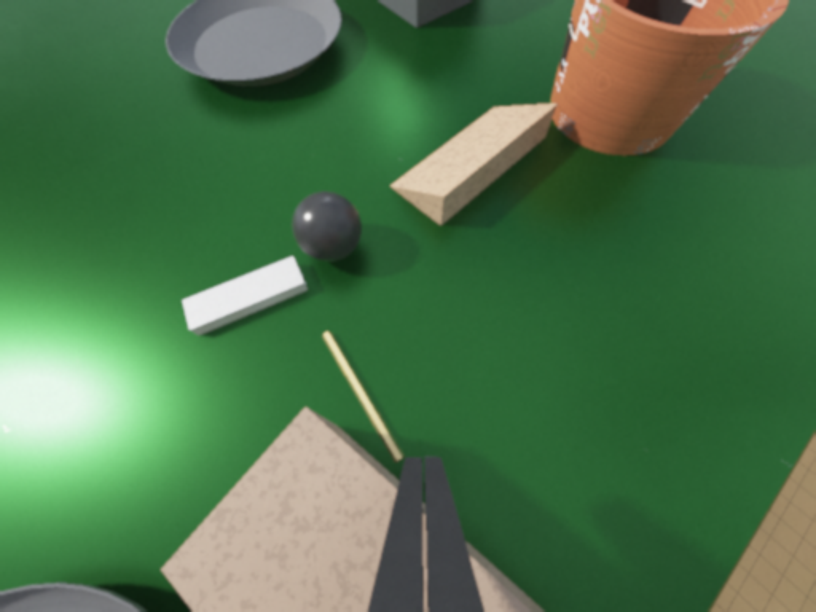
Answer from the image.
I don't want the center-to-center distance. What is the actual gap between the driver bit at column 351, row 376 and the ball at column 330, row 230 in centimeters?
~4.2 cm.

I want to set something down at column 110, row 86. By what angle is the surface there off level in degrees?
~0 deg.

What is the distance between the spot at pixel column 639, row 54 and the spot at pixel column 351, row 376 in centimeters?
~23.5 cm.

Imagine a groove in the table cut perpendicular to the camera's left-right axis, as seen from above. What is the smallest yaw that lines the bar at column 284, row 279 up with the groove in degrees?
~67 deg.

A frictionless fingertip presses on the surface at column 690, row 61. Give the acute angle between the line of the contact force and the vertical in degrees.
~85 deg.

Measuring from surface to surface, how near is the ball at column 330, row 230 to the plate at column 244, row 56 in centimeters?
~13.8 cm.

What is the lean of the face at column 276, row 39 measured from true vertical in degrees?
~90 deg.

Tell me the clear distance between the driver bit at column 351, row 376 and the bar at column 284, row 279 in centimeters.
~3.3 cm.

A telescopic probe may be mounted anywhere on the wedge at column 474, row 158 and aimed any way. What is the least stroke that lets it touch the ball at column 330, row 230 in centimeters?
~4.1 cm.

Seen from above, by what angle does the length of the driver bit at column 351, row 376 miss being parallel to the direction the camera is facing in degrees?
~31 deg.

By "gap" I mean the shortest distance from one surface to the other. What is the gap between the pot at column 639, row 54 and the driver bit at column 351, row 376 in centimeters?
~22.2 cm.

